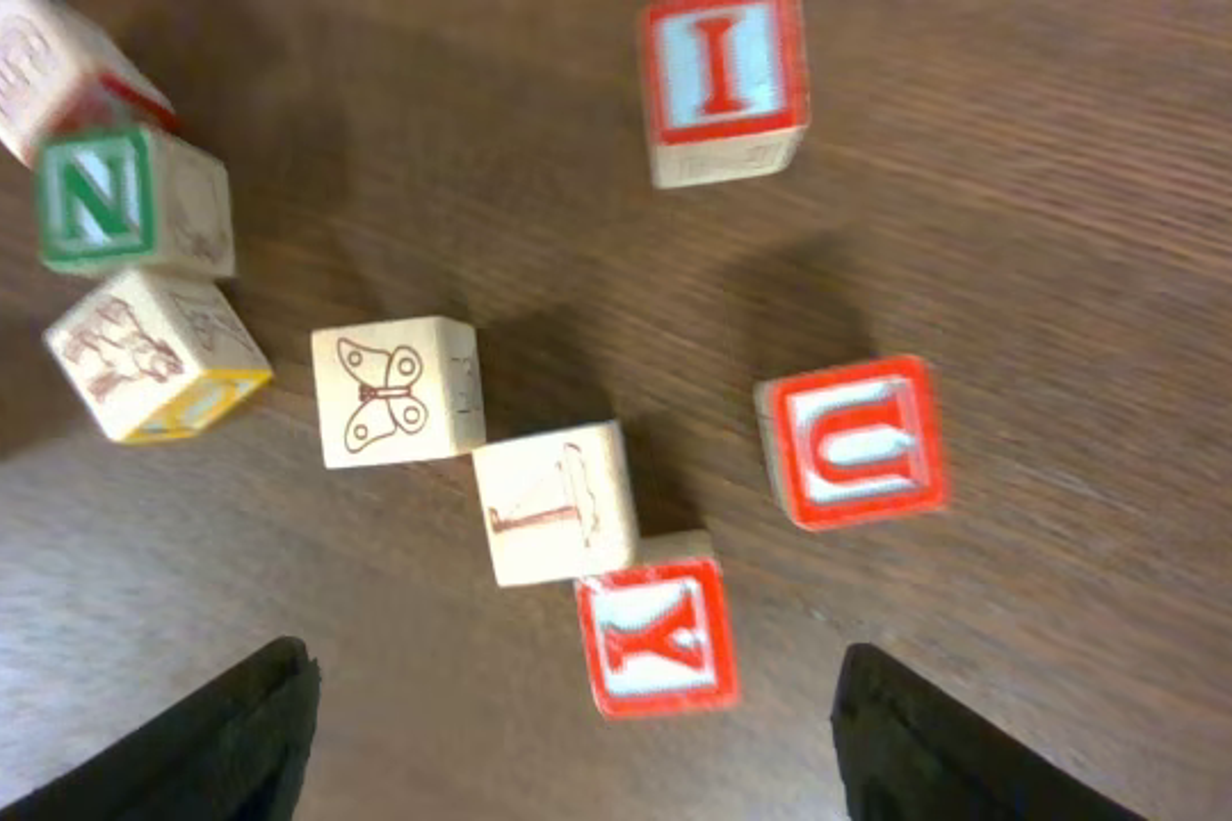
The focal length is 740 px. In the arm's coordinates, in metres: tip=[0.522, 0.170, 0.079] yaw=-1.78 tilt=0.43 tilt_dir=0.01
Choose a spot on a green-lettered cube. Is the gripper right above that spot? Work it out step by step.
Green-lettered cube: pixel (133, 185)
Spot straight below the gripper: (600, 573)
Offset right in the picture ≈ -0.107 m
Offset up in the picture ≈ 0.086 m
Picture right, in the arm's axes = (cos(yaw), sin(yaw)) = (cos(-1.78), sin(-1.78)) = (-0.208, -0.978)
Picture up, in the arm's axes = (-sin(yaw), cos(yaw)) = (0.978, -0.208)
Move = offset right × picture right + offset up × picture up = -0.107 × (-0.208, -0.978) + 0.086 × (0.978, -0.208) = (0.106, 0.087) m
Target = tip + move = (0.522, 0.170) + (0.106, 0.087) = (0.628, 0.257) m
Distance to move = √(0.106² + 0.087²) = 0.137 m
Lined up (within 0.02 m)? 0.137 ≥ 0.02, so no
